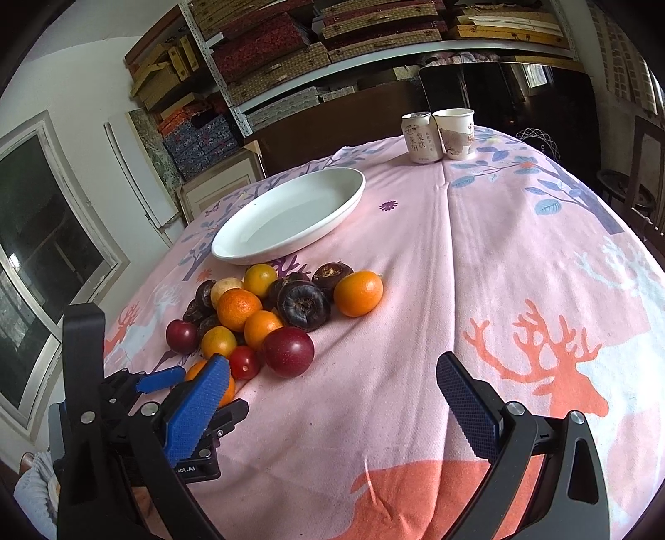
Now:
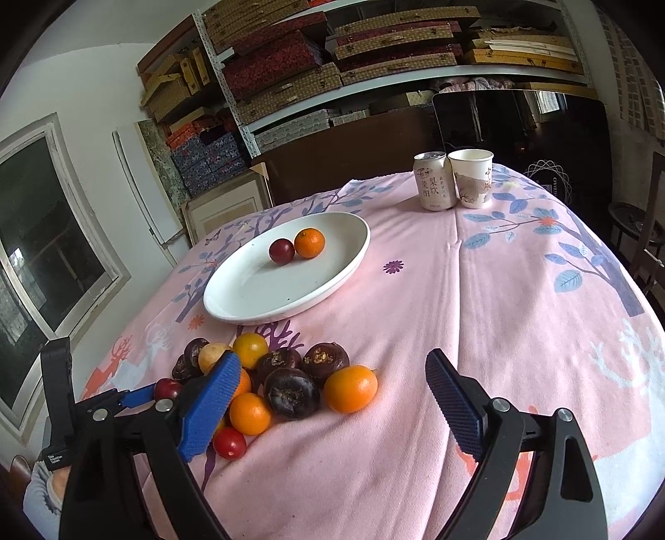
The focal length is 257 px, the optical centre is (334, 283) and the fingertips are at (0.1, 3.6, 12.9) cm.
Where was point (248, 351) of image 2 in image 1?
[259, 278]
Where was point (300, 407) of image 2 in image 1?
[313, 316]
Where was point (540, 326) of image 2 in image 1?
[526, 238]
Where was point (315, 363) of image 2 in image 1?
[324, 277]
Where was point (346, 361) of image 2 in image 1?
[352, 273]
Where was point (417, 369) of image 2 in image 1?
[417, 275]
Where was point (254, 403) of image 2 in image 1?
[269, 316]
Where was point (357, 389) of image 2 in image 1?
[364, 290]
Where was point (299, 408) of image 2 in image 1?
[312, 317]
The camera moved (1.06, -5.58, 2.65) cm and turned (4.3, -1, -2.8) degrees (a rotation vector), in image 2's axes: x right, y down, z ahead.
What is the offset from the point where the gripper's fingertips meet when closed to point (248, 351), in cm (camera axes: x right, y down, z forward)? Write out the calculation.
In image 1: (259, 278)
Lens distortion: too large to triangulate
Depth by eye ≈ 23.3 cm
Right of the camera ≈ -8.3 cm
Down from the camera ≈ 6.6 cm
From the fingertips = (right, down, depth) − fingertips = (-8.3, 6.6, 23.3) − (0.1, 3.6, 12.9) = (-8.4, 3.0, 10.4) cm
If I closed now, would that point be between the fingertips? no
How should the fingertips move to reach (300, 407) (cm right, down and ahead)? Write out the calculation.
In image 1: (313, 316)
Lens distortion: too large to triangulate
Depth by eye ≈ 18.3 cm
Right of the camera ≈ -2.6 cm
Down from the camera ≈ 9.7 cm
From the fingertips = (right, down, depth) − fingertips = (-2.6, 9.7, 18.3) − (0.1, 3.6, 12.9) = (-2.7, 6.1, 5.4) cm
If I closed now, would that point be between the fingertips? no
